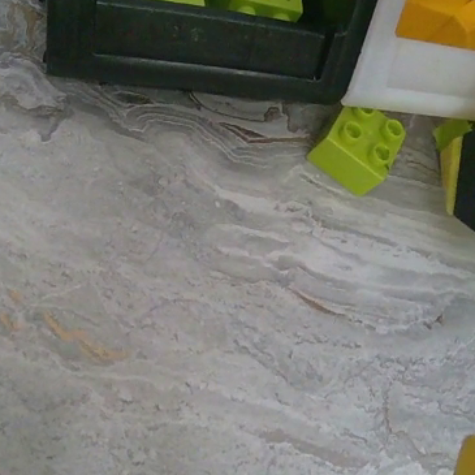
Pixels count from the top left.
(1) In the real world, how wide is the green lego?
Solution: approx. 0.032 m
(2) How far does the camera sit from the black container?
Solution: approx. 0.187 m
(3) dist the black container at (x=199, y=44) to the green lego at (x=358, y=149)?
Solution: approx. 0.083 m
